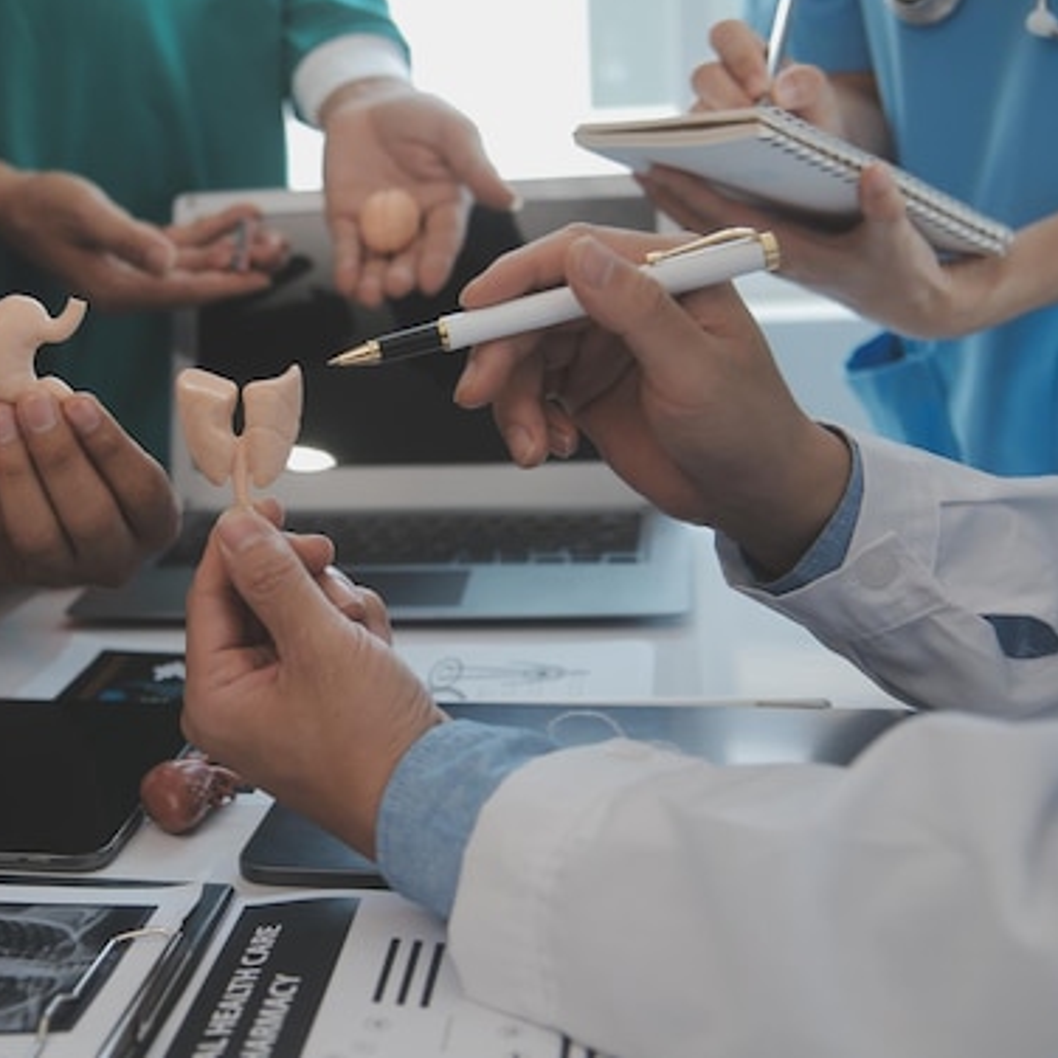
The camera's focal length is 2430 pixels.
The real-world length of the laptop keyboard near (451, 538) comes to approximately 22.5 cm.
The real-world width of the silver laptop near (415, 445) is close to 29.1 cm.
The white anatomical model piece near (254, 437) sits 84.7 cm from the camera.
